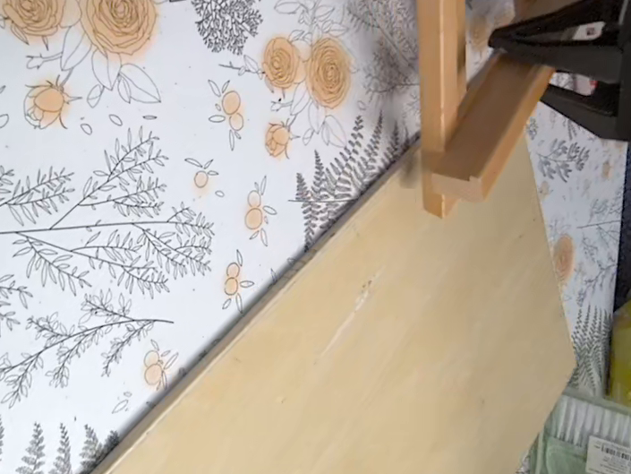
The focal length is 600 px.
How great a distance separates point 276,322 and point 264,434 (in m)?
0.06

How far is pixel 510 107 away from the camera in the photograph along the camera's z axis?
0.40 m

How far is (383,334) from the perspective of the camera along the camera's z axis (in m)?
0.43

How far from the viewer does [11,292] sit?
23.2cm

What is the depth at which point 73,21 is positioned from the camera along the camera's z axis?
240 mm

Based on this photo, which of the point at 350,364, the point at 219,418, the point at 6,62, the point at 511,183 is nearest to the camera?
the point at 6,62

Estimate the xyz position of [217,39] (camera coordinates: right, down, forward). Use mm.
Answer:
(-51, -95, 303)

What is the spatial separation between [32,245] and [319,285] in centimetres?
18.6

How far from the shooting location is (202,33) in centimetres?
29.6

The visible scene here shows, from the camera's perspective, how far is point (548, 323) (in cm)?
61.5

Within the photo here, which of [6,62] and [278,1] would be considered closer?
[6,62]

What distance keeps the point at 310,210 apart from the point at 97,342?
0.500ft

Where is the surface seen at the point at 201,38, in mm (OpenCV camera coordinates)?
(-58, -94, 295)

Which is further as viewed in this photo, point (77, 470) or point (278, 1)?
point (278, 1)

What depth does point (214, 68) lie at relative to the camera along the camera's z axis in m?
0.30

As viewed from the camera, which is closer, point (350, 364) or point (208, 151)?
point (208, 151)

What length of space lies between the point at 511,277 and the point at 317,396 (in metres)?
0.24

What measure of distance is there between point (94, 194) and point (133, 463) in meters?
0.12

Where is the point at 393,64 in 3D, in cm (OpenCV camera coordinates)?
(4.6, -10.7, 41.9)

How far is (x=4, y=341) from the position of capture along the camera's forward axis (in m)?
0.23

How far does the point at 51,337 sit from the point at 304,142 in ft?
0.59

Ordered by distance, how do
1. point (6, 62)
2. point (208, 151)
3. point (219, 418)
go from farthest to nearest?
point (219, 418) → point (208, 151) → point (6, 62)

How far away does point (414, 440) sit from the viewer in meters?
0.47
